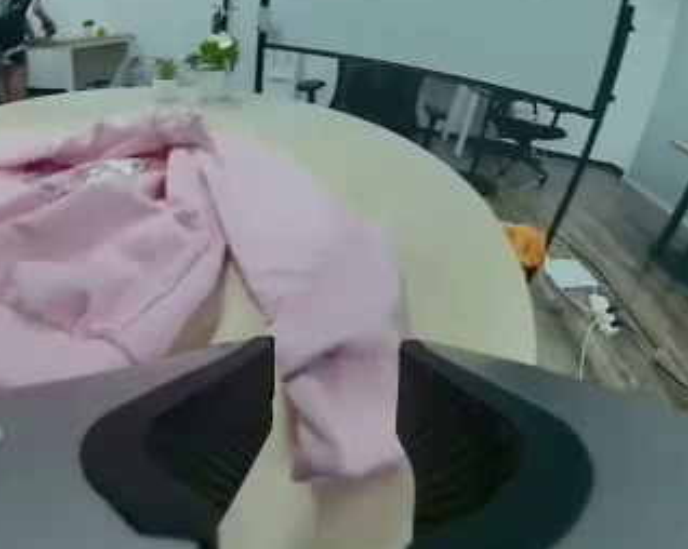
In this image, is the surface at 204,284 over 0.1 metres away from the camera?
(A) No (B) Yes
(B) Yes
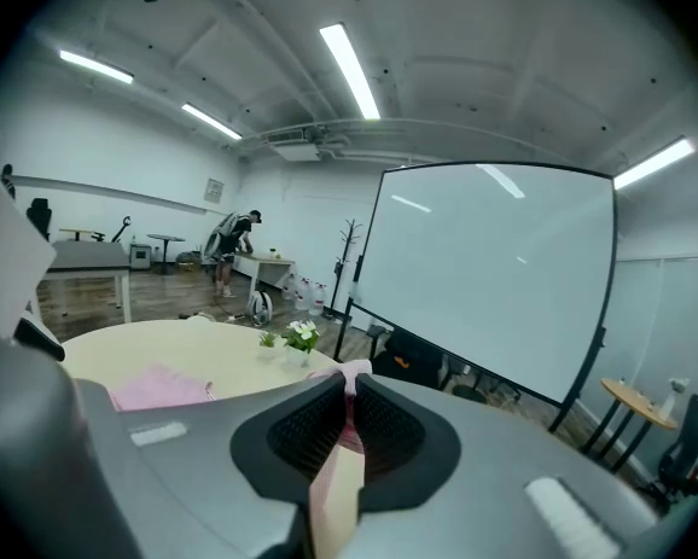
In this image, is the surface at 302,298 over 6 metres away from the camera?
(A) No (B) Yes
(A) No
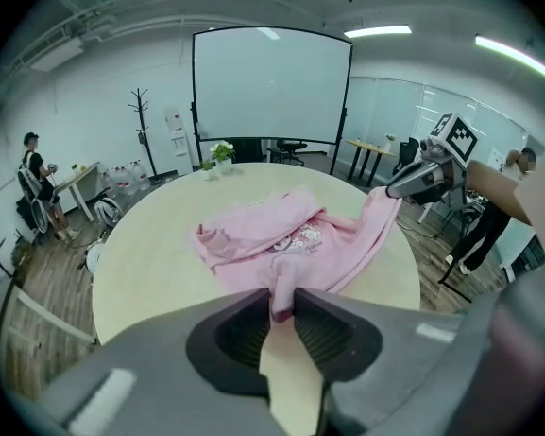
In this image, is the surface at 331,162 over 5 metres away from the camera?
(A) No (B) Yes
(A) No
